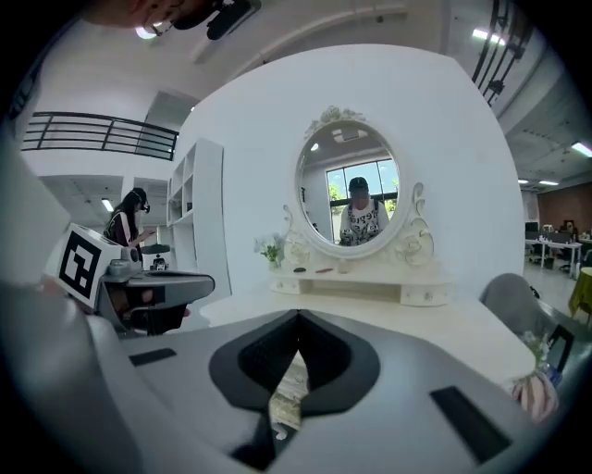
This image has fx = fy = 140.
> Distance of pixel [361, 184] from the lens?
55.3 cm.
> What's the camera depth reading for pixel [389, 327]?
29.1 cm.
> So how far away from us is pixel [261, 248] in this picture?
70.5 cm.
